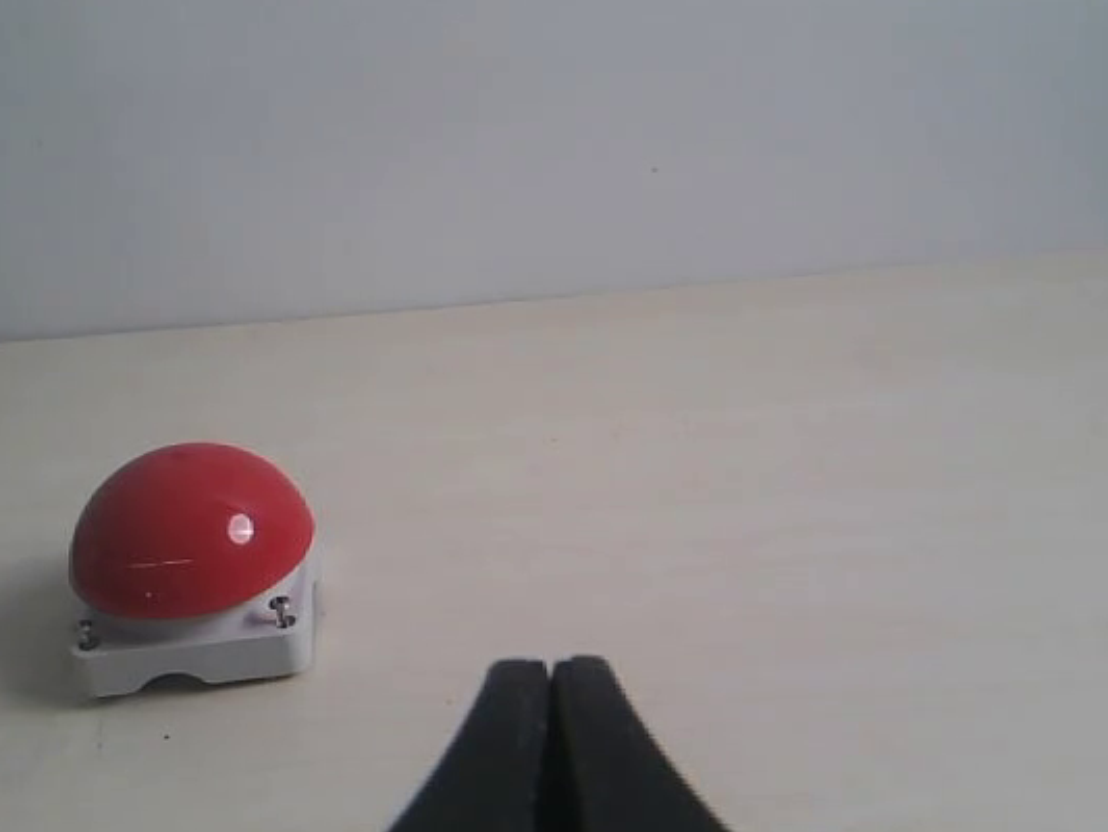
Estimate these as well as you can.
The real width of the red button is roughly 9.0cm.
